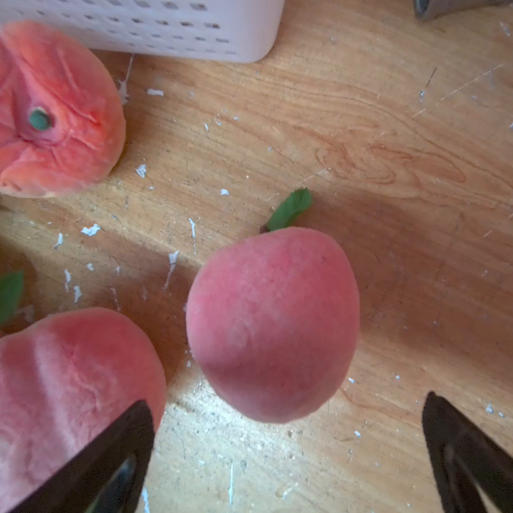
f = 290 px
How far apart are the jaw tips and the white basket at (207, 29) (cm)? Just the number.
14.3
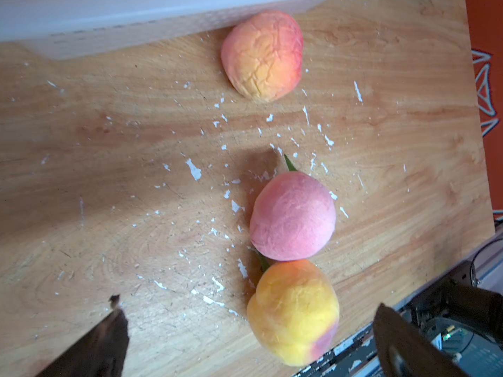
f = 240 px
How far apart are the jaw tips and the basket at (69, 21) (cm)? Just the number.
13.4
